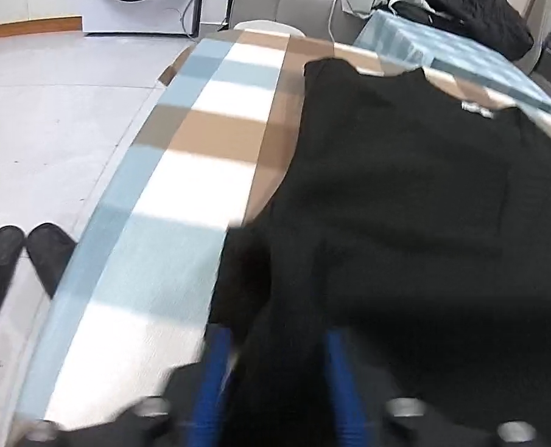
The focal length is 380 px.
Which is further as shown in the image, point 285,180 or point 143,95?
point 143,95

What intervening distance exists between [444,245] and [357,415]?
192 mm

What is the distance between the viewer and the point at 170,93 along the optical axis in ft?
1.146

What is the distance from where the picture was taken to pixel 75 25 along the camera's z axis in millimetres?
1898

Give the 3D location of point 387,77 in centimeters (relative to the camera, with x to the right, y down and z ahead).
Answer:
(13.9, -18.3, 42.5)

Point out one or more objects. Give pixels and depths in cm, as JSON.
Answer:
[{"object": "black garment", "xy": [441, 222], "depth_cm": 25.8}, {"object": "checked bench", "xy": [191, 161], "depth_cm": 27.6}]

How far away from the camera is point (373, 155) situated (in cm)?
29.6

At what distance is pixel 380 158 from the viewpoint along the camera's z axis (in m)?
0.294

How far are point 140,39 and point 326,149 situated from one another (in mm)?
1987

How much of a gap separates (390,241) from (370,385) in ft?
0.516

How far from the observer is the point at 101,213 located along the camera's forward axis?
225 millimetres

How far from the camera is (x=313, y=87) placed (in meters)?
0.343

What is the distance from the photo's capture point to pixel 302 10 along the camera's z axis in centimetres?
153.9

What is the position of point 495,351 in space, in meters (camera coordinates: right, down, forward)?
(0.132, 0.075, 0.185)

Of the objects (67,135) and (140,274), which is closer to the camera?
(140,274)

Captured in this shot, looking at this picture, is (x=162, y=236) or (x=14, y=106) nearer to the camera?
(x=162, y=236)

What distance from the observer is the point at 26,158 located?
101.4 centimetres

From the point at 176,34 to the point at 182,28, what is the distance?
59mm
